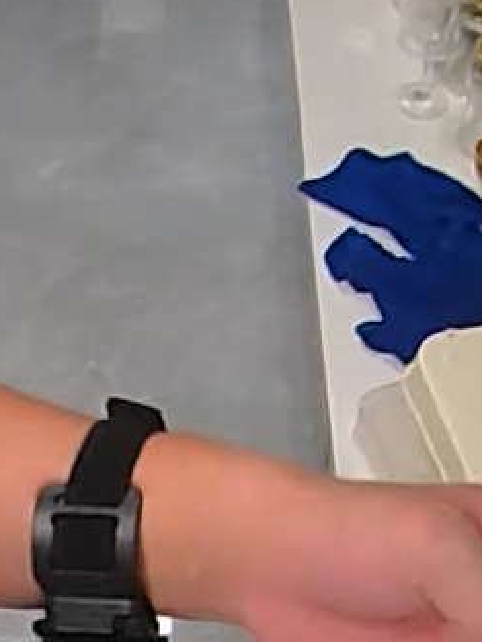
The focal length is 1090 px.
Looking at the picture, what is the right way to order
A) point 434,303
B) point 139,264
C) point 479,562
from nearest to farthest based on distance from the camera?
point 479,562 < point 434,303 < point 139,264

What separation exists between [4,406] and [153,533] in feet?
0.234

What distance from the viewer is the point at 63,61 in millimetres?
1980

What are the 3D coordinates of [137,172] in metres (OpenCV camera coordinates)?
(-0.178, -0.257, 1.946)

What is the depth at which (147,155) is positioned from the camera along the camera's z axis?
6.425 feet

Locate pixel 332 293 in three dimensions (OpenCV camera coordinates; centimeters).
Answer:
(7.3, -2.1, 86.7)

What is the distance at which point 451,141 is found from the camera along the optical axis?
95.5 centimetres

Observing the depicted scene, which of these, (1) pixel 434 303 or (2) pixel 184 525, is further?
(1) pixel 434 303

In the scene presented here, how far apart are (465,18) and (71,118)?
46.43 inches

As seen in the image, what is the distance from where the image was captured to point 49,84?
6.486ft

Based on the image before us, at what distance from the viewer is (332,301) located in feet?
2.825

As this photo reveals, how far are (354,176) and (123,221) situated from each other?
0.986 m

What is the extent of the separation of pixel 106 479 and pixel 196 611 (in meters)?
0.058

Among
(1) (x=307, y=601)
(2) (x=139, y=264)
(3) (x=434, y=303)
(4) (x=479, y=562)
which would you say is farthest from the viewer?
(2) (x=139, y=264)

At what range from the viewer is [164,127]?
6.542 ft

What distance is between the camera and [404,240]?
34.35 inches

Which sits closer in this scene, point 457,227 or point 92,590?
point 92,590

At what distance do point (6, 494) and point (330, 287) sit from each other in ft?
1.715

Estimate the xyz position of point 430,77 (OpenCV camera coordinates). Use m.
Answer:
(0.167, -0.214, 0.958)

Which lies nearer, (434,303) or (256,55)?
(434,303)

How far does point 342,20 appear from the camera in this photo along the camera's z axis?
148.4 centimetres

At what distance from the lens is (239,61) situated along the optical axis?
199.4 centimetres

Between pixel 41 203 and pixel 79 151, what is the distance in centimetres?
16.8
